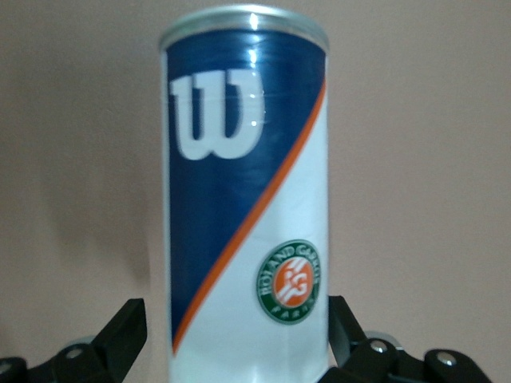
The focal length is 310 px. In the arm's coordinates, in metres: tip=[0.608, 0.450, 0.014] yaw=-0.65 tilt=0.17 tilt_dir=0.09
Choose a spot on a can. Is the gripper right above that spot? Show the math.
Can: at (245, 151)
Going straight down, the gripper lands at: (237, 305)
Offset right in the image: about 0.000 m
Offset up in the image: about 0.073 m
Image right, in the arm's axes = (cos(yaw), sin(yaw)) = (cos(-0.65), sin(-0.65)) = (0.796, -0.605)
Image up, in the arm's axes = (-sin(yaw), cos(yaw)) = (0.605, 0.796)
Move = offset right * image right + offset up * image up = 0.000 * (0.796, -0.605) + 0.073 * (0.605, 0.796) = (0.044, 0.058) m
Goal = tip + move = (0.608, 0.450) + (0.044, 0.058) = (0.652, 0.508) m
Distance to move = sqrt(0.044^2 + 0.058^2) = 0.073 m
Lined up (within 0.02 m)? 0.073 >= 0.02, so no
